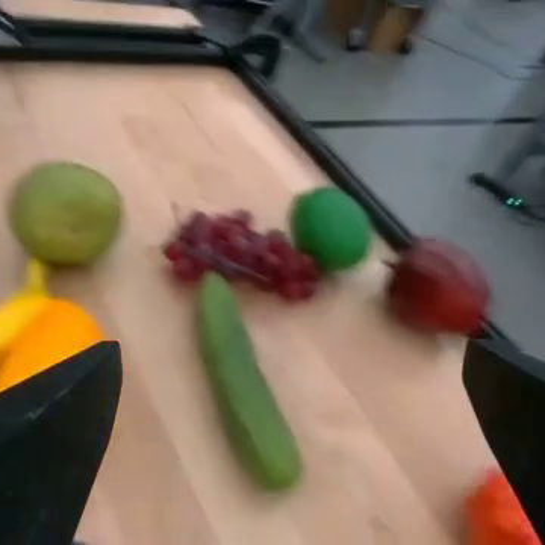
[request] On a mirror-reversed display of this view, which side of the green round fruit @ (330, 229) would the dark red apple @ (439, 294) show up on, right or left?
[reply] left
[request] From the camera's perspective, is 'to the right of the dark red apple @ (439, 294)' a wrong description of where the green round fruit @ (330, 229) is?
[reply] yes
